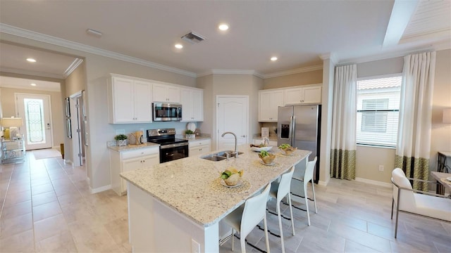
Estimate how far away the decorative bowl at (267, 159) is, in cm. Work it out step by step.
Edge pixels: (258, 155), (275, 155)
Actual span ≈ 20.3 cm
Apparent span = 275 − 258 = 17 px
Focal length ≈ 180 px
Distance from the camera = focal length × actual span ÷ apparent span = 180 × 20.3 ÷ 17 = 214.9 cm
